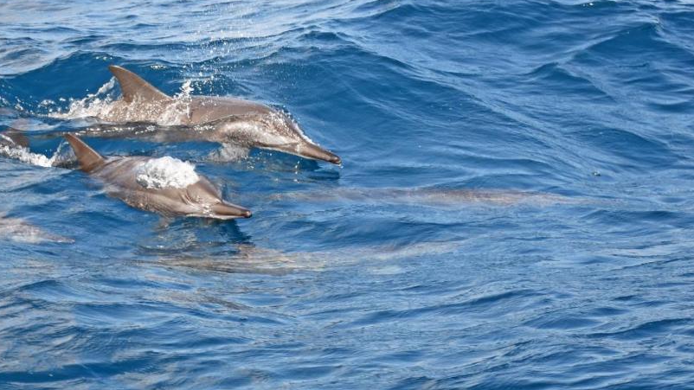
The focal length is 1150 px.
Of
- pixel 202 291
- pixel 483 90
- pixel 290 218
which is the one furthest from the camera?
pixel 483 90

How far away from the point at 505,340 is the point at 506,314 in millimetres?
620

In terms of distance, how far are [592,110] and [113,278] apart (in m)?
8.50

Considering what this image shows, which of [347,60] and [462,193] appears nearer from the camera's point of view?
[462,193]

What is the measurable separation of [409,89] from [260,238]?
600cm

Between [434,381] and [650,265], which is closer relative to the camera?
[434,381]

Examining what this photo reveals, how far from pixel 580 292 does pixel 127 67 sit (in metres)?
9.39

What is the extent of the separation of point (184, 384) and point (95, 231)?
3.94 m

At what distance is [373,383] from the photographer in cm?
822

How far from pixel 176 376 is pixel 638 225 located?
5702 mm

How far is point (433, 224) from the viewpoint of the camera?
1208 centimetres

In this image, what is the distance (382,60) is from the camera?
18027mm

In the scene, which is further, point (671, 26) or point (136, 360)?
point (671, 26)

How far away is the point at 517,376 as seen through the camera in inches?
323

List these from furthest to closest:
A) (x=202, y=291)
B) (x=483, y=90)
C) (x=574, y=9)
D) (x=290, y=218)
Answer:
1. (x=574, y=9)
2. (x=483, y=90)
3. (x=290, y=218)
4. (x=202, y=291)

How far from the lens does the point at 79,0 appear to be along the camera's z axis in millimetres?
22385

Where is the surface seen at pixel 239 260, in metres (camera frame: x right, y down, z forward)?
(-1.03, 0.63, 10.99)

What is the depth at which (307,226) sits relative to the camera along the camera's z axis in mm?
12026

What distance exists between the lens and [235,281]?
10.4 m

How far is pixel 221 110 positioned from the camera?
1475cm

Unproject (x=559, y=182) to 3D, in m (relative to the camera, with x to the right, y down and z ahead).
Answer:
(2.49, -0.15, 13.70)

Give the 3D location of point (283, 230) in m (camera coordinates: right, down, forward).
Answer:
(-0.66, 0.37, 11.97)

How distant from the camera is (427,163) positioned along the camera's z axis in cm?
1452
